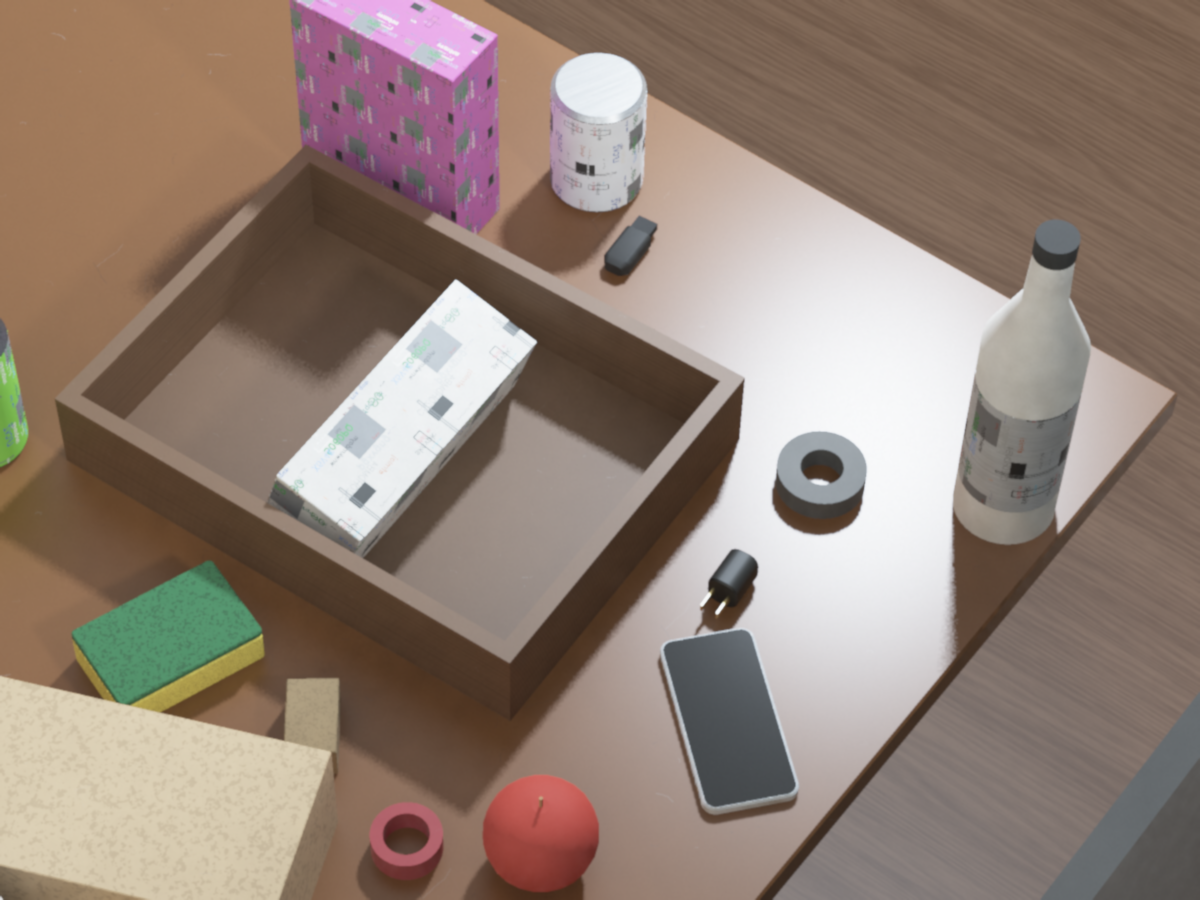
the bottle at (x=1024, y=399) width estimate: 0.07 metres.
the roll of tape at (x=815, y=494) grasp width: 0.07 metres.
